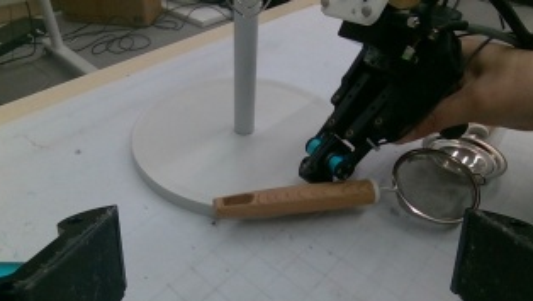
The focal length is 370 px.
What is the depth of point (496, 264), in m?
0.078
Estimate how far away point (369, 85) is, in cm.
27.7
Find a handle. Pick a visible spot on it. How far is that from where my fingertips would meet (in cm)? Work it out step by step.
Where the fingertips would meet: at (282, 228), depth ≈ 11.4 cm
Handle: at (325, 196), depth ≈ 27.0 cm
Forward = object depth − fingertip depth = 27.0 − 11.4 = 15.6 cm
Right of the fingertips ≈ 4.4 cm
Down from the fingertips ≈ -1.3 cm
Total distance = √(forward² + right² + down²) = √(15.6² + 4.4² + (-1.3)²) = 16.3 cm
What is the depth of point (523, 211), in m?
0.307
